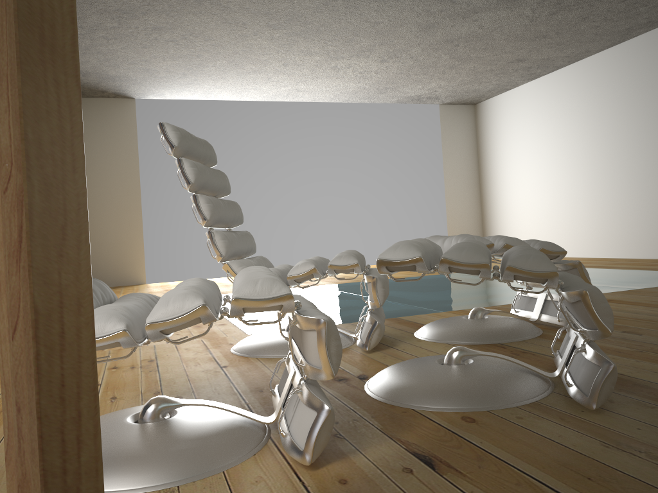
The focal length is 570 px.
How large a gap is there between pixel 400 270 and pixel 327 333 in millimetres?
440

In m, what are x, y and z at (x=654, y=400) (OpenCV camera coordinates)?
(0.82, 0.43, 1.43)

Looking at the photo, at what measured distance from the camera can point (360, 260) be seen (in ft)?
7.74

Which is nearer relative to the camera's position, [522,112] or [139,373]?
[139,373]

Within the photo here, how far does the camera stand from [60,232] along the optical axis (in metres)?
0.63

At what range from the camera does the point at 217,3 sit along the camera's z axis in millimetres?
4705

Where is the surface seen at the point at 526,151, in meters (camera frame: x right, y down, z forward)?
(2.81, -1.10, 8.09)

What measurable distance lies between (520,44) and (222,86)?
358cm

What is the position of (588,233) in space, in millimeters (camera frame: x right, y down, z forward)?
(3227, 57, 7071)

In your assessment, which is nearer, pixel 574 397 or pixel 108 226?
pixel 574 397

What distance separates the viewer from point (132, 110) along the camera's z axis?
749cm

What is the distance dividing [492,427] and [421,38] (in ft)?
17.1

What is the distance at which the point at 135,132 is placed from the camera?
295 inches

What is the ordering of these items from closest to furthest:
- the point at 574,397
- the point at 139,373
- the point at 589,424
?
1. the point at 589,424
2. the point at 574,397
3. the point at 139,373

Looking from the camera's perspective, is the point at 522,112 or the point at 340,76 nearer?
the point at 340,76

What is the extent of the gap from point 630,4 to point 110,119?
6.06 metres

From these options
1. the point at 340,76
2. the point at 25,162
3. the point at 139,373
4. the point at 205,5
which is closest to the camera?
the point at 25,162

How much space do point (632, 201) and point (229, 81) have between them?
4923 mm

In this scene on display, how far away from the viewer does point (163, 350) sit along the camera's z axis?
2569mm

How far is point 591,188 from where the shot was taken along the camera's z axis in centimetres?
699

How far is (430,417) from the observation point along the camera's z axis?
1.41 metres

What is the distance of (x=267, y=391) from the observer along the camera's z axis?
1746mm

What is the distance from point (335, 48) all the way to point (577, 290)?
511 centimetres
